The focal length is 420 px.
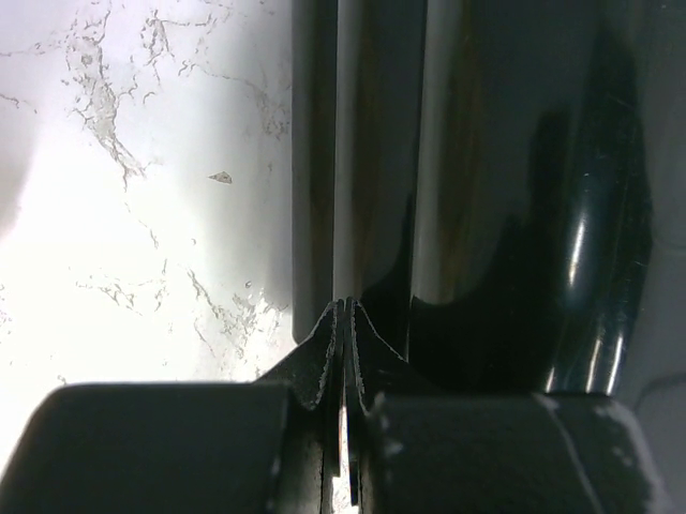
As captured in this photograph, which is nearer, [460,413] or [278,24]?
[460,413]

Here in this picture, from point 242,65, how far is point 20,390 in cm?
19.8

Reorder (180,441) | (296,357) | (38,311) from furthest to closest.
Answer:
(38,311)
(296,357)
(180,441)

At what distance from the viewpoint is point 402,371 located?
87mm

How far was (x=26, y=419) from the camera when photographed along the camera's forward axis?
21.0 centimetres

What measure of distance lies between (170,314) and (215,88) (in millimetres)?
122

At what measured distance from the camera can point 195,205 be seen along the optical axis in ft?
0.73

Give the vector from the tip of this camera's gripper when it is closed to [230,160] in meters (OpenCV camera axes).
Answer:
(-0.061, -0.071, 0.074)

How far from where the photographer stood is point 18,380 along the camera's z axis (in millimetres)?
205

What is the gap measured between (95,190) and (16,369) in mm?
97

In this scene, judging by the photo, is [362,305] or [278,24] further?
[278,24]

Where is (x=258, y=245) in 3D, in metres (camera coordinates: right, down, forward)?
(-0.052, -0.007, 0.240)

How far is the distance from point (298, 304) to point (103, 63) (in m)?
0.15

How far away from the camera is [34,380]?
208 mm

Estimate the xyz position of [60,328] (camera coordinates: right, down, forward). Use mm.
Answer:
(-144, 35, 208)

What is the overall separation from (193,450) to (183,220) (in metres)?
0.21

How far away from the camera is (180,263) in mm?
225

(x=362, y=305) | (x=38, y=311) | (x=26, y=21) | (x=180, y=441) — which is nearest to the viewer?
(x=180, y=441)

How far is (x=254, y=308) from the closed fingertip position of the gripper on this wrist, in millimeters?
112

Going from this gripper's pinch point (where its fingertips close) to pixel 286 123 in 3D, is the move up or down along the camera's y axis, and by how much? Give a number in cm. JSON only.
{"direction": "up", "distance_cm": 9.3}

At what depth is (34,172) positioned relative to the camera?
0.624 ft

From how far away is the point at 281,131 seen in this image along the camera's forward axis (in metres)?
0.23

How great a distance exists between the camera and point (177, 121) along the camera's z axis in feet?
0.69

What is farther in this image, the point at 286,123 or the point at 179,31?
the point at 286,123

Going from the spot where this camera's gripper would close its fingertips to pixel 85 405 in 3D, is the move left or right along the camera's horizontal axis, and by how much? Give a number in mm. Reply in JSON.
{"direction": "left", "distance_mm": 19}

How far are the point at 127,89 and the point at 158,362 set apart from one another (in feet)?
0.47

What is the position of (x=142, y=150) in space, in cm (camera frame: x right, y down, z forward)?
(-10.2, -5.3, 20.6)
